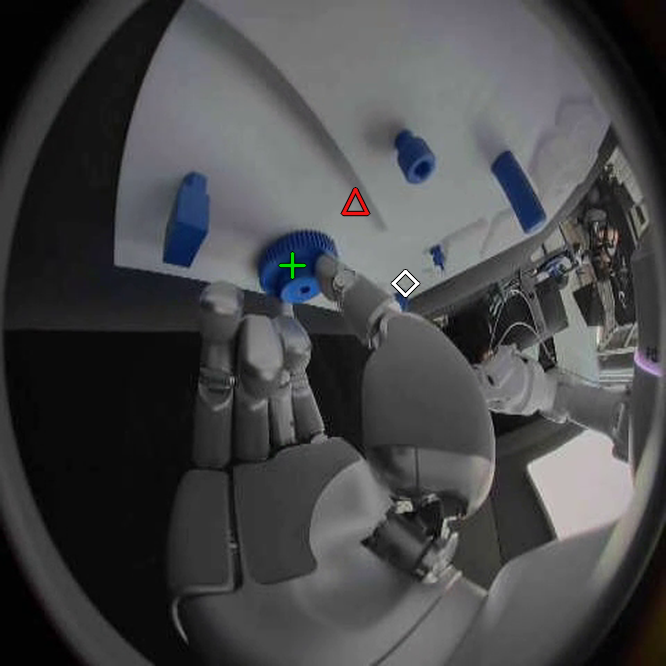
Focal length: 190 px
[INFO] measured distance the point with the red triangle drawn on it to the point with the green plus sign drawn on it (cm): 5.1
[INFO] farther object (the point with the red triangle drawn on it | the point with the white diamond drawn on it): point with the white diamond drawn on it
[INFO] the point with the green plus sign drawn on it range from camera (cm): 11.8
